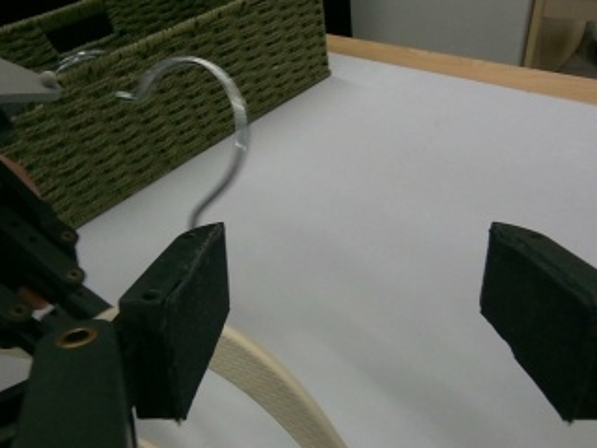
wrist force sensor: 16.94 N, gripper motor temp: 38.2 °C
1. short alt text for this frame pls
Gripper over a cream hanger beside a green woven basket
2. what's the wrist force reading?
16.94 N
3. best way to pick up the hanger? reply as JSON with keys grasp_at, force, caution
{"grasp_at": "cream body, near the base of the hook", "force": "light to moderate", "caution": "keep the metal hook from snagging the basket"}
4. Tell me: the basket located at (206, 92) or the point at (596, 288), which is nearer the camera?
The point at (596, 288) is nearer the lens.
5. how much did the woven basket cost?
Can't tell from the photo.
